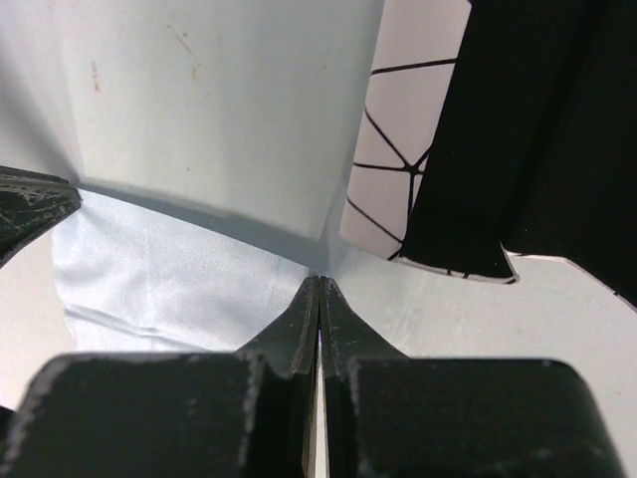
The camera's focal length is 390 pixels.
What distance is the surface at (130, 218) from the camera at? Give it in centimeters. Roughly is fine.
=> 16 cm
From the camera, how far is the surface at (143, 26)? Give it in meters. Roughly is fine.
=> 0.13 m
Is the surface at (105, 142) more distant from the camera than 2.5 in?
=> Yes
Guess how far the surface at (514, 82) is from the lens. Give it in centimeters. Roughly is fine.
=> 11 cm
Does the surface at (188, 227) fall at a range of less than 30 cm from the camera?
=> Yes
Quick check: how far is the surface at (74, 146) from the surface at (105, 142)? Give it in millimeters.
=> 15 mm
